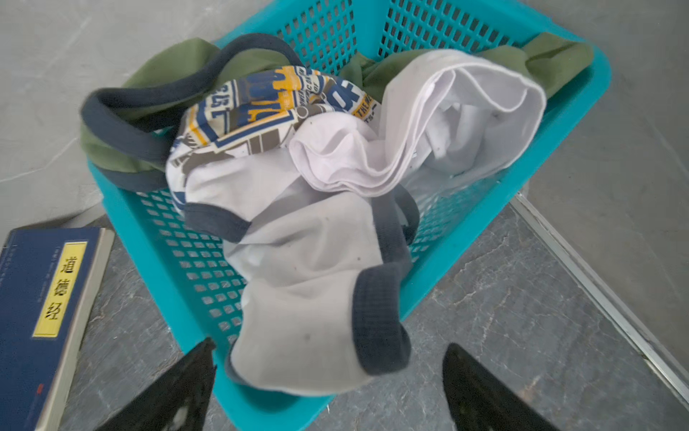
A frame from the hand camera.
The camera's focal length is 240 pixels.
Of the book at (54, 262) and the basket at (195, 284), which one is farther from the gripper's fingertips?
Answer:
The book.
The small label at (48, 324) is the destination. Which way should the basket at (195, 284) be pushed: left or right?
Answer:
Left.
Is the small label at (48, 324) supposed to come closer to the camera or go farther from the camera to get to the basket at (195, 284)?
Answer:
Closer.
